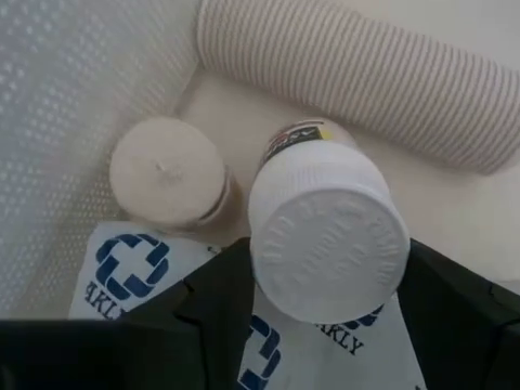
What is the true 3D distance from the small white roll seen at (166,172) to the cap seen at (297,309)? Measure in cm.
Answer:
Roughly 8.0 cm in a straight line.
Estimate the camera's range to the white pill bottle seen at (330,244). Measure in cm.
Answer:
Somewhere near 9.0 cm.
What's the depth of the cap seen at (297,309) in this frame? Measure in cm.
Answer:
The cap seen at (297,309) sits about 9.6 cm away.
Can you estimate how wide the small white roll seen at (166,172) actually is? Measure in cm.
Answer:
4.7 cm or so.
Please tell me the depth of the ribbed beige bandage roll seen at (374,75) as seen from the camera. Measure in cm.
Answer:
That's 15.2 cm.
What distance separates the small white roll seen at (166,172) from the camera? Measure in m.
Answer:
Its depth is about 0.141 m.
